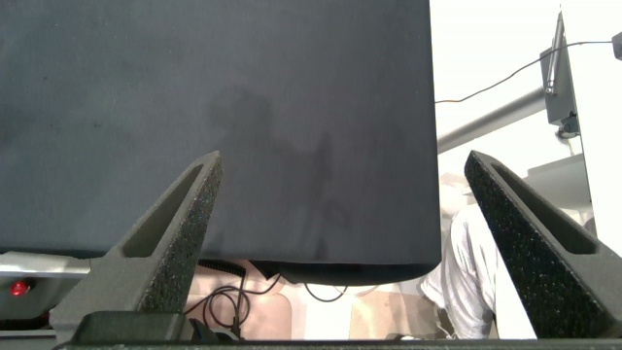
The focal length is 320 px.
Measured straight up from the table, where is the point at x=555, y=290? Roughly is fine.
about 25 cm
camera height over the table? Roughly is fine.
about 31 cm
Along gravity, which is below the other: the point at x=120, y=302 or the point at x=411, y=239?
the point at x=411, y=239
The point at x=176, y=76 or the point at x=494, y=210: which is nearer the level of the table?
the point at x=176, y=76
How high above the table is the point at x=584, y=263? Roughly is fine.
about 26 cm
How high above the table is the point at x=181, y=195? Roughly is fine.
about 21 cm
